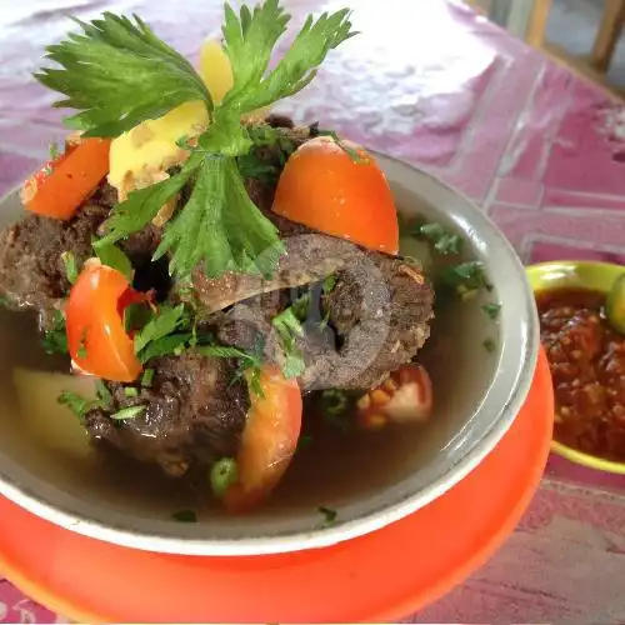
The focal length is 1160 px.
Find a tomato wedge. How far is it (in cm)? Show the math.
Pixel: (266, 440)
Edge pixels: (244, 511), (285, 379)
Span in the image = √((285 - 244)² + (511 - 379)²) = 138 px
True span ≈ 4.1 cm
Depth = focal length · true span / span in the image = 1160 · 4.1 / 138 = 34.5 cm
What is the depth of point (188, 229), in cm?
31.3
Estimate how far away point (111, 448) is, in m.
0.348
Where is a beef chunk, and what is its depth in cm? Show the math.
Pixel: (178, 414)
Edge pixels: (91, 436), (248, 396)
Span in the image = √((248 - 91)² + (436 - 396)²) = 162 px
True span ≈ 4.7 cm
Depth = focal length · true span / span in the image = 1160 · 4.7 / 162 = 33.7 cm
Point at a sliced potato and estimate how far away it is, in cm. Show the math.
Pixel: (53, 411)
Edge pixels: (29, 369), (81, 456)
Span in the image = √((81 - 29)² + (456 - 369)²) = 101 px
True span ≈ 3.1 cm
Depth = focal length · true span / span in the image = 1160 · 3.1 / 101 = 35.6 cm
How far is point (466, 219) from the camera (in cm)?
40.9
